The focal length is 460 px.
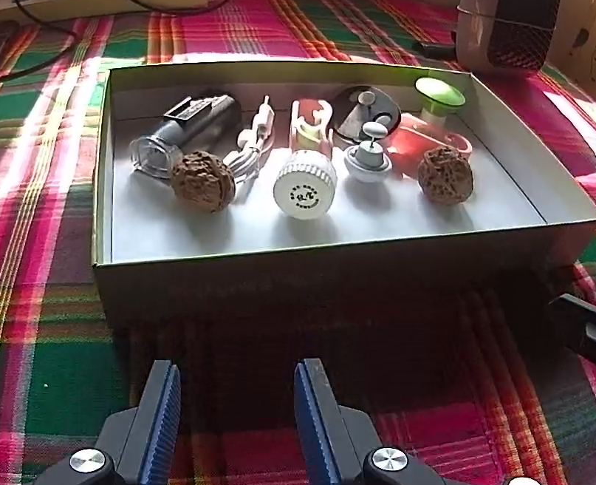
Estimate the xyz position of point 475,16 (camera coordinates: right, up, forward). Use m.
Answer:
(0.166, 0.202, 0.354)

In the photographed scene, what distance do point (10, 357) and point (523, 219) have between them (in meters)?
0.267

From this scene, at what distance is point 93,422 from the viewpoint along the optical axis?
132mm

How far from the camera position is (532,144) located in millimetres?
250

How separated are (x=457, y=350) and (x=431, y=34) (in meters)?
0.409

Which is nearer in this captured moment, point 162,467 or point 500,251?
point 162,467

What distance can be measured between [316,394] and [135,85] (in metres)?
0.205

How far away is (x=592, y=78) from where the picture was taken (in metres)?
0.678

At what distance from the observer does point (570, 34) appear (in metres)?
0.662

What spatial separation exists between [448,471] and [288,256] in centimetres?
9.5

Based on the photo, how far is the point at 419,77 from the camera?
0.287 meters

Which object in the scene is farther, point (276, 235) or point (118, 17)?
point (118, 17)

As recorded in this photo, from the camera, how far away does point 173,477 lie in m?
0.125

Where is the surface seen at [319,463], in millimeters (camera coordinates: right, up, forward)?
(5, -44, 84)

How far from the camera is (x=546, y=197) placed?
244 mm

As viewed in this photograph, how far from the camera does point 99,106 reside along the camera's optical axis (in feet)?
0.841

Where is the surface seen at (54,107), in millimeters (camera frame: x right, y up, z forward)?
(-154, 89, 254)

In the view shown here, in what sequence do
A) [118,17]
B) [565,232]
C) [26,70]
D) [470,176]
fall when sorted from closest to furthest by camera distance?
[565,232] → [470,176] → [26,70] → [118,17]

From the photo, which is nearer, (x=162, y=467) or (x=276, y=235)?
(x=162, y=467)

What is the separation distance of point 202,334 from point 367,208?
0.351 ft

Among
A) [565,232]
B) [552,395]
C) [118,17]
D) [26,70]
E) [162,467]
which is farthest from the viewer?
[118,17]

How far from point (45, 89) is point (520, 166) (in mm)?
322

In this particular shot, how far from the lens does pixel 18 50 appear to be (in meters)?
0.318
